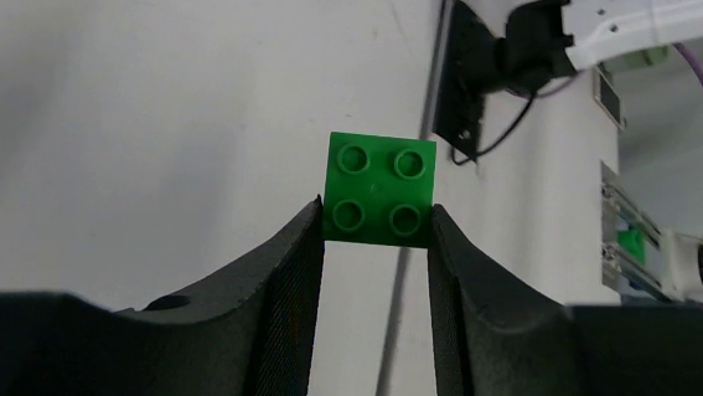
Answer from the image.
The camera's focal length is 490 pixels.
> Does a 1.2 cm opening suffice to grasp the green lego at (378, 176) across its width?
Nope.
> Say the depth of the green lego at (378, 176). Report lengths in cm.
13.9
